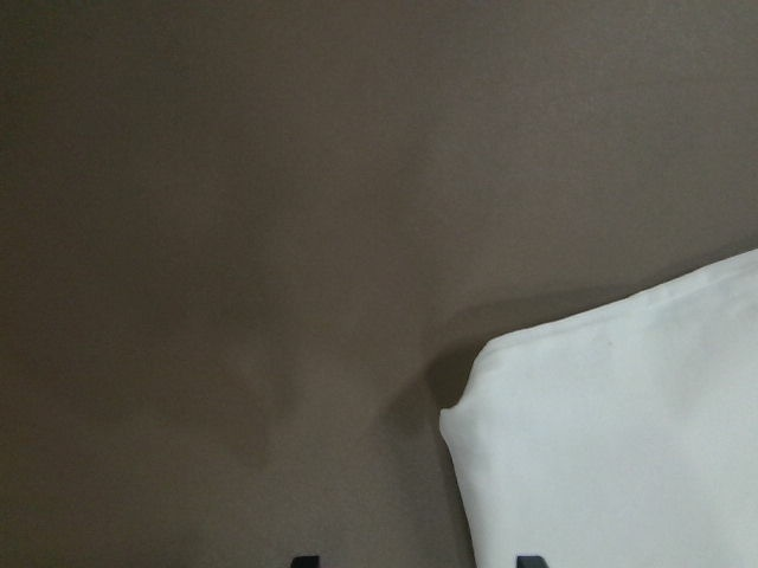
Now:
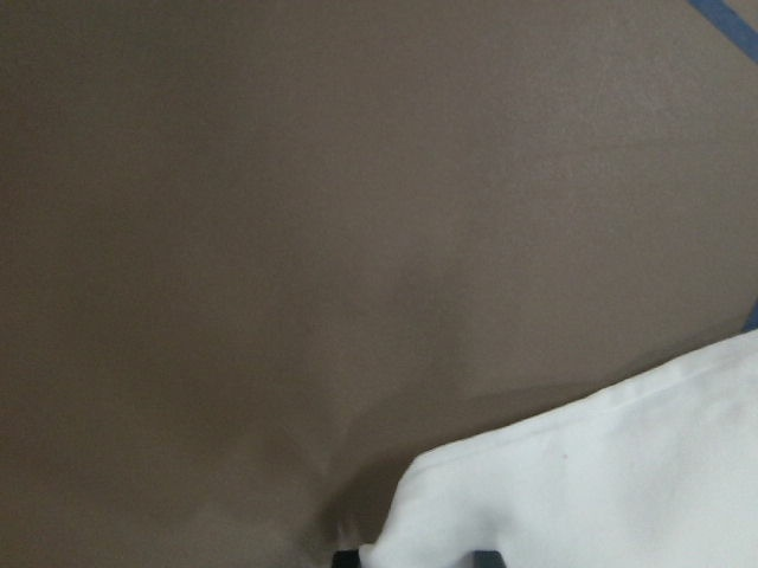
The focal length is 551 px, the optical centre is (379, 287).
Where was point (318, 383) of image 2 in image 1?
[407, 280]
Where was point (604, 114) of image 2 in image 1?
[649, 53]
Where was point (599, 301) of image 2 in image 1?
[638, 217]
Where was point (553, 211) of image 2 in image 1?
[603, 138]
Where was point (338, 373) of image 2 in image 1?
[423, 272]
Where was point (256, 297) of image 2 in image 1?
[359, 208]
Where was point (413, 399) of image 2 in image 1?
[483, 295]
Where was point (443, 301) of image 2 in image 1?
[509, 214]
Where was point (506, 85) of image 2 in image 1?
[566, 27]
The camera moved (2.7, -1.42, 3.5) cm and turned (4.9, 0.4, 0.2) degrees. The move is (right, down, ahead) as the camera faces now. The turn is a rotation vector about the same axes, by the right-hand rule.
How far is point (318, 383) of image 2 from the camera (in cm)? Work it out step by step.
Match in image 1: (407, 280)
Lens distortion: small
Without the rotation = (407, 280) rotated by (-4.9, -0.4, -0.2) degrees = (403, 327)
Disparity in x = 403 - 318 = 85 px
Pixels from centre = 403 - 379 = 24 px
Depth = (focal length · move right - pixels from centre · move ahead) / disparity = (551 · 2.7 - 24 · 3.5) / 85 = (1487.7 - 84) / 85 = 1403.7 / 85 = 16.5 cm
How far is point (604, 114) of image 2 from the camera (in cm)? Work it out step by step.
Match in image 1: (649, 53)
Lens distortion: small
Without the rotation = (649, 53) rotated by (-4.9, -0.4, -0.2) degrees = (635, 107)
Disparity in x = 635 - 604 = 31 px
Pixels from centre = 635 - 379 = 256 px
Depth = (focal length · move right - pixels from centre · move ahead) / disparity = (551 · 2.7 - 256 · 3.5) / 31 = (1487.7 - 896) / 31 = 591.7 / 31 = 19.1 cm
